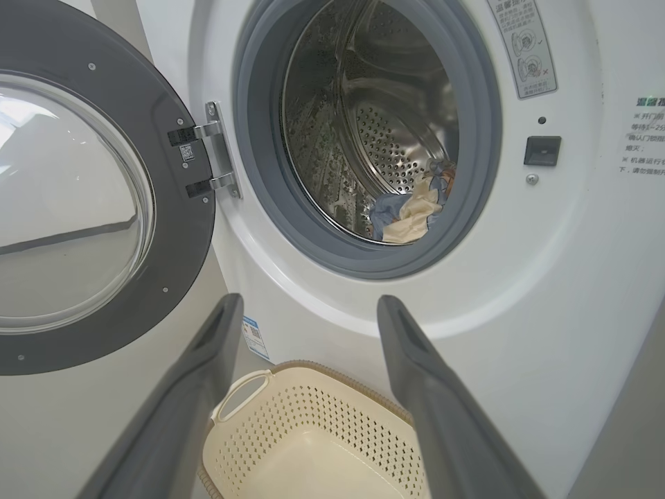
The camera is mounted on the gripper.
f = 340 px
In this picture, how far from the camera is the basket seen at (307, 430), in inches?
22.9
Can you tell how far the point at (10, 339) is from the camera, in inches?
15.3
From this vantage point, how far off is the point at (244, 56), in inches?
16.1
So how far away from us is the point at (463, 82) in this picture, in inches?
11.4
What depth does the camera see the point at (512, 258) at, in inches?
12.8
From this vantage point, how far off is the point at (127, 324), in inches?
18.5
